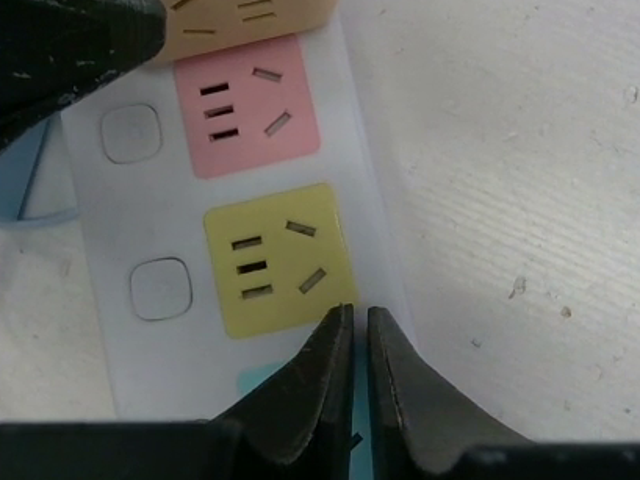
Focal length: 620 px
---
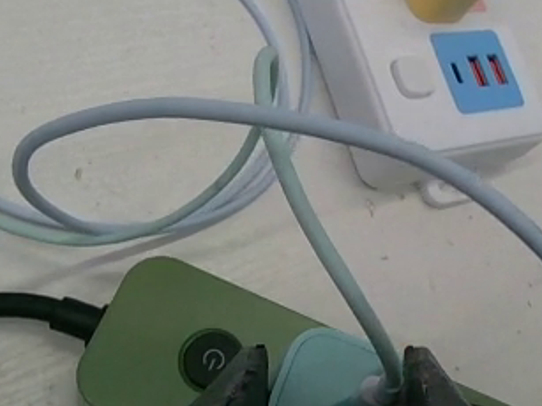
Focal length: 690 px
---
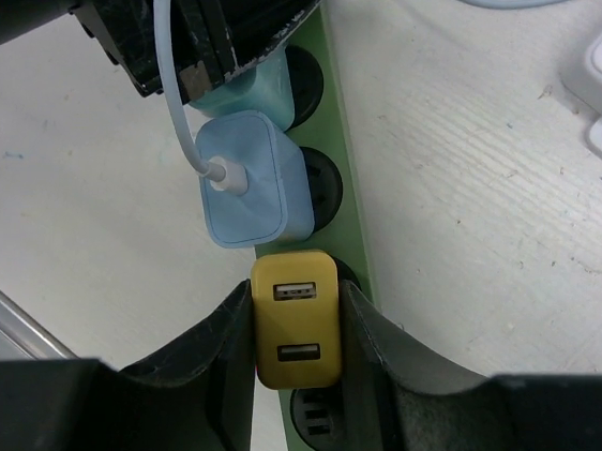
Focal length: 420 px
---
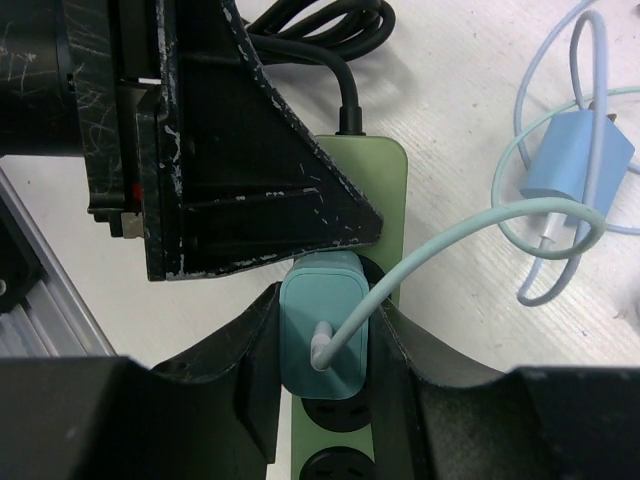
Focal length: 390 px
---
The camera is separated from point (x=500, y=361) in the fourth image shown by twenty-one centimetres.
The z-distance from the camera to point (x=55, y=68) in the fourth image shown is eleven centimetres.
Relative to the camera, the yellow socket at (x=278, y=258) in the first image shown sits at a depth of fifteen centimetres.
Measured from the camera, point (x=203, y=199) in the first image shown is sixteen centimetres away.
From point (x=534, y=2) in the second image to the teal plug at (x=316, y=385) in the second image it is twenty-six centimetres.
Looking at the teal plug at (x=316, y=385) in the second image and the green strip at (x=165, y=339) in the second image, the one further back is the green strip.
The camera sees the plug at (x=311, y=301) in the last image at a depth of twelve centimetres.
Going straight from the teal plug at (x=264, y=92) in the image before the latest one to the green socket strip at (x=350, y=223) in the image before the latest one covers six centimetres.
